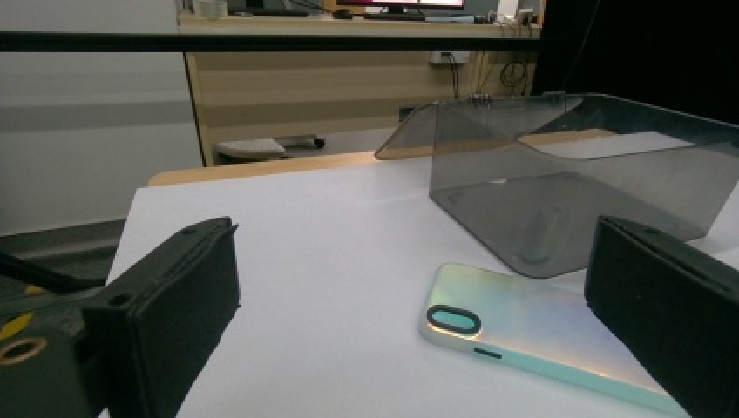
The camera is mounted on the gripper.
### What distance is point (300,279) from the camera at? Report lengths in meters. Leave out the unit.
0.276

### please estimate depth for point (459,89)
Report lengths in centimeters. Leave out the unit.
159.7

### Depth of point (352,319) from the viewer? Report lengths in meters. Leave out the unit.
0.242

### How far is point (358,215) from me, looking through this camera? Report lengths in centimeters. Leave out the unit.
36.2

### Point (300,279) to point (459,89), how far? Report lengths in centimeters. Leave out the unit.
149.7

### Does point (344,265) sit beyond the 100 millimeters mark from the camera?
yes

